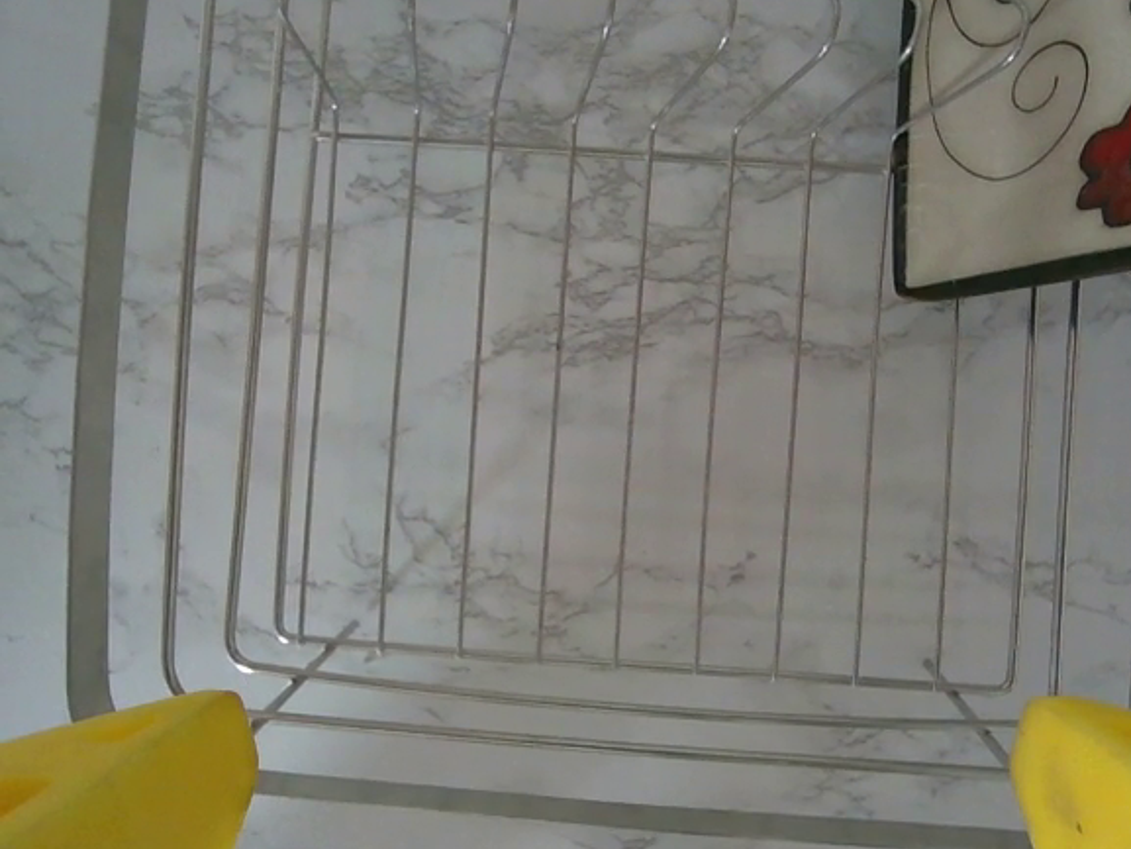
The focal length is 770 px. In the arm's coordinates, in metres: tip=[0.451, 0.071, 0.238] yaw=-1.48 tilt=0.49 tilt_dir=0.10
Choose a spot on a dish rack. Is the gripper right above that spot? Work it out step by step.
Dish rack: at (569, 575)
Spot straight below the gripper: (637, 559)
Error right in the picture ≈ -0.028 m
Error up in the picture ≈ -0.007 m
Picture right, in the arm's axes = (cos(yaw), sin(yaw)) = (cos(-1.48), sin(-1.48)) = (0.091, -0.996)
Picture up, in the arm's axes = (-sin(yaw), cos(yaw)) = (0.996, 0.091)
Move = error right × picture right + error up × picture up = -0.028 × (0.091, -0.996) + (-0.007) × (0.996, 0.091) = (-0.010, 0.027) m
Goal = tip + move = (0.451, 0.071) + (-0.010, 0.027) = (0.441, 0.098) m
Distance to move = √((-0.010)² + 0.027²) = 0.029 m
Lined up (within 0.02 m)? 0.029 ≥ 0.02, so no
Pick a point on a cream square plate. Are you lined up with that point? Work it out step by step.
Cream square plate: at (1079, 95)
Spot straight below the gripper: (637, 559)
Error right in the picture ≈ 0.133 m
Error up in the picture ≈ 0.149 m
Picture right, in the arm's axes = (cos(yaw), sin(yaw)) = (cos(-1.48), sin(-1.48)) = (0.091, -0.996)
Picture up, in the arm's axes = (-sin(yaw), cos(yaw)) = (0.996, 0.091)
Move = error right × picture right + error up × picture up = 0.133 × (0.091, -0.996) + 0.149 × (0.996, 0.091) = (0.161, -0.119) m
Goal = tip + move = (0.451, 0.071) + (0.161, -0.119) = (0.612, -0.048) m
Distance to move = √(0.161² + (-0.119)²) = 0.200 m
Lined up (within 0.02 m)? 0.200 ≥ 0.02, so no
